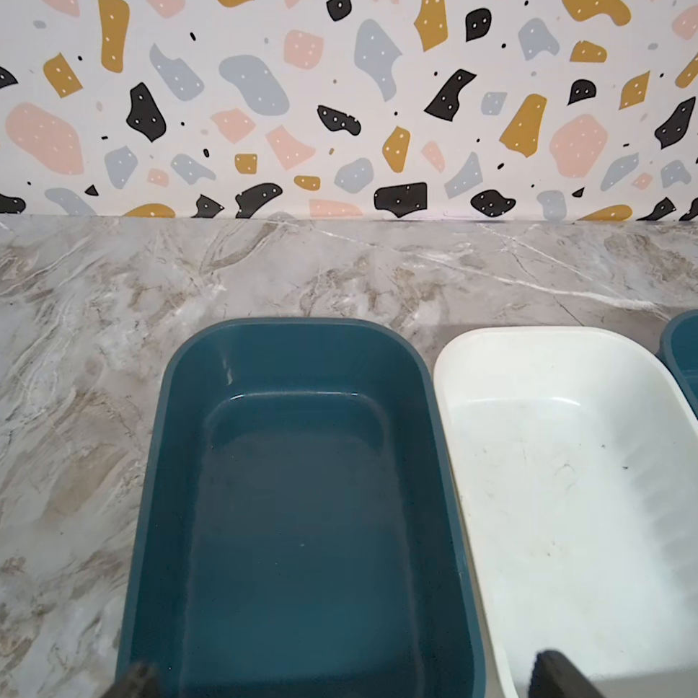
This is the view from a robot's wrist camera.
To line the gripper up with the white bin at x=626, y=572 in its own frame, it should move 18.6 cm to the right and 14.1 cm down.
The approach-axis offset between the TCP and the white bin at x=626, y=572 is 17.1 cm.
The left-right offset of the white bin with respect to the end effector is 18.6 cm to the right.
